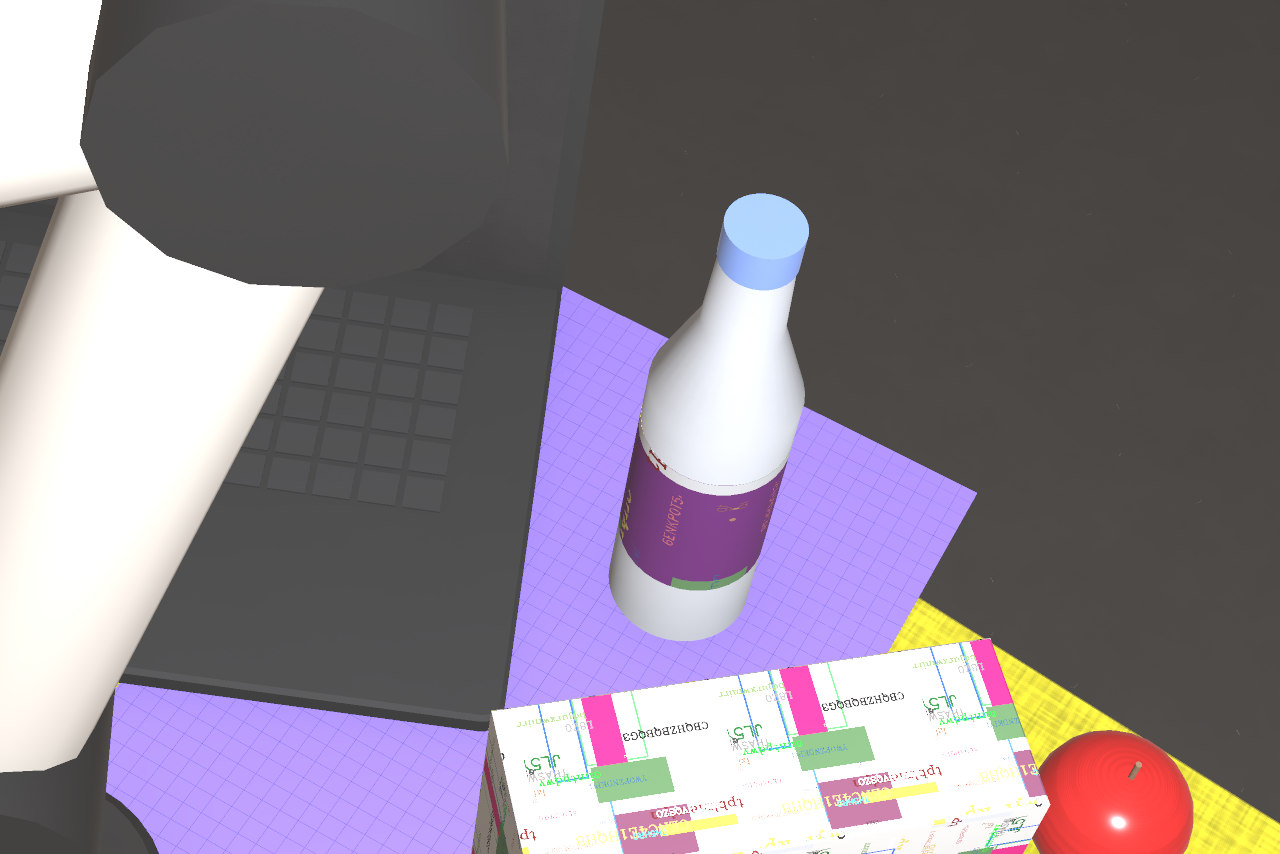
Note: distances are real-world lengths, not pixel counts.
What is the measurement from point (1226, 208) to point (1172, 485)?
311 millimetres

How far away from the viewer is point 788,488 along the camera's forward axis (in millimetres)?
1051

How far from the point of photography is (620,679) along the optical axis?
985mm

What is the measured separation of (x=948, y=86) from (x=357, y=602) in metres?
1.257

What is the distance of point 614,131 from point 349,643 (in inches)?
44.29

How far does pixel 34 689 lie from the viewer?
0.673 metres

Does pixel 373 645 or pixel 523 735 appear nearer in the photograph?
pixel 523 735

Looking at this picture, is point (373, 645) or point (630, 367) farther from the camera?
point (630, 367)

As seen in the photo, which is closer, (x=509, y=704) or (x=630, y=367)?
(x=509, y=704)

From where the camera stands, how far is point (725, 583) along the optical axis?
0.968 metres

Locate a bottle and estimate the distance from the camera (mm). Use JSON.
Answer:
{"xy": [714, 435], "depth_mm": 885}

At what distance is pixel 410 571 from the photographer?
0.989 metres

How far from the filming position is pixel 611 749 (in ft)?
2.387

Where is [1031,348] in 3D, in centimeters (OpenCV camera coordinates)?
(31.9, -6.4, 194.8)

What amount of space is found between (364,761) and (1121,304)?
46.48 inches

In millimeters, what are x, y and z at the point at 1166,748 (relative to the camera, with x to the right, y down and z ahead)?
(383, 234, 1741)

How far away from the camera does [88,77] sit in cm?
48.3

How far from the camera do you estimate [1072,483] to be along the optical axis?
187.3 cm
